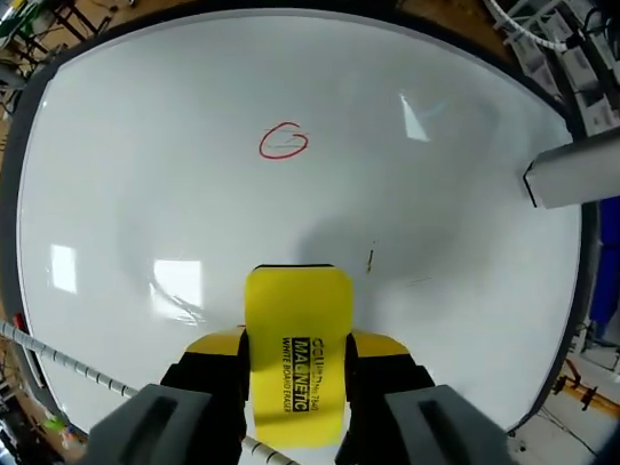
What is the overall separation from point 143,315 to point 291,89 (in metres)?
0.23

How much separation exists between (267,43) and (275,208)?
0.15 m

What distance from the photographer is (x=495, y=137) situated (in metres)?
0.19

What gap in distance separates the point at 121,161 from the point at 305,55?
0.19 m

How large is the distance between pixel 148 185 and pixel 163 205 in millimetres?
23

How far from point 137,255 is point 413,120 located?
258 mm

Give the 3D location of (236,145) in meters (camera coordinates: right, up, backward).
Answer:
(-0.055, 0.065, -0.166)

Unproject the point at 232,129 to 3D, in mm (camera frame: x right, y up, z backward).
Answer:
(-58, 79, -166)

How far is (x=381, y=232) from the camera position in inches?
6.95

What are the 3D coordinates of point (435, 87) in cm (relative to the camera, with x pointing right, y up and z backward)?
(12.3, 13.9, -17.9)

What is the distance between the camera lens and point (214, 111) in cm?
16.4

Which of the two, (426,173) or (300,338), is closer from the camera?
(300,338)

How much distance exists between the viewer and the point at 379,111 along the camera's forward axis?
0.574 ft

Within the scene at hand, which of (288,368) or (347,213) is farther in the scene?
(347,213)

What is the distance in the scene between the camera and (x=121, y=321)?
159 millimetres

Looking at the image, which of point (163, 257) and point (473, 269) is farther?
point (473, 269)

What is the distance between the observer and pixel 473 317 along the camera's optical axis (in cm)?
18.8

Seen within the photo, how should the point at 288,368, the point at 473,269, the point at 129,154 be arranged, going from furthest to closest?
the point at 473,269, the point at 129,154, the point at 288,368

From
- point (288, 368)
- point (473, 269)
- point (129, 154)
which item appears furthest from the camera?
point (473, 269)

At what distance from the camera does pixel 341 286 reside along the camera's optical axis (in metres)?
0.10

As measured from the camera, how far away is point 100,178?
155mm

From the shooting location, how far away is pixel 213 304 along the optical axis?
0.17 m

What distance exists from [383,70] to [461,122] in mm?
90
